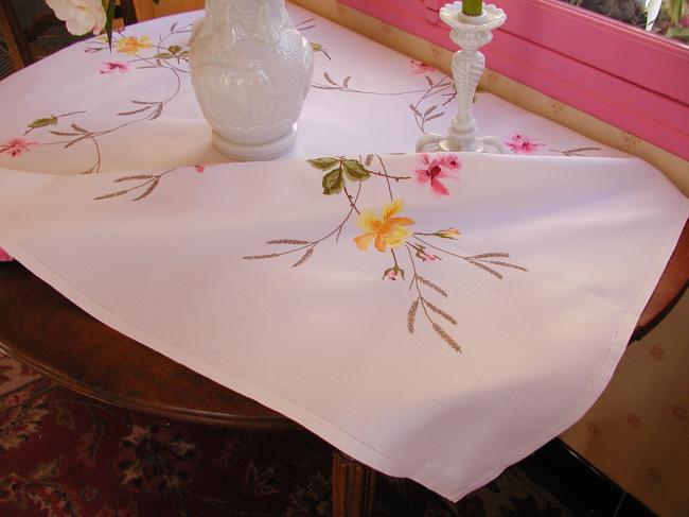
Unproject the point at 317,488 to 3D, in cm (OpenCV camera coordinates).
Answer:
(-6, 49, 133)

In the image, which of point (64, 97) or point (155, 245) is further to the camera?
point (64, 97)

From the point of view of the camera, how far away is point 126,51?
118 cm

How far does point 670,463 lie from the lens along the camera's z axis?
3.73 ft

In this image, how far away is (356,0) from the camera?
1.23 metres

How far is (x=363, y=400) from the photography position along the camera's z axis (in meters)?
0.56

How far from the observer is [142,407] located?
61cm

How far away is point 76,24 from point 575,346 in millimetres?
618

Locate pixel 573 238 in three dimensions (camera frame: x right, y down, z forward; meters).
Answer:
(0.26, -0.02, 0.72)

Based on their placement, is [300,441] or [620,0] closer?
[620,0]

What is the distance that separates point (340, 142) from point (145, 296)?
0.39m

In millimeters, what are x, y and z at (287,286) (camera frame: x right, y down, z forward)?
(-60, 29, 667)

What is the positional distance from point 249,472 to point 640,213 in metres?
0.98

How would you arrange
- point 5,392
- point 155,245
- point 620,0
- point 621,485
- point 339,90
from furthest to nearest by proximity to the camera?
point 5,392 > point 621,485 > point 339,90 > point 620,0 > point 155,245

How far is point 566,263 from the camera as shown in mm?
687

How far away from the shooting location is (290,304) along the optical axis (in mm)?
649

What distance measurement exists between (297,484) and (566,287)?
34.8 inches

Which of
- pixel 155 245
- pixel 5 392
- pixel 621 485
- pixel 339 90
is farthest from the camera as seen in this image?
pixel 5 392

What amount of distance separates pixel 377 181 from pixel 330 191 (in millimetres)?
61

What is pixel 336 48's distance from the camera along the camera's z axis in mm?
1192

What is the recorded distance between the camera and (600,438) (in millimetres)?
1242

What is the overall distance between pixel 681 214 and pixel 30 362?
761mm

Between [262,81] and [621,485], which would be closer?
[262,81]
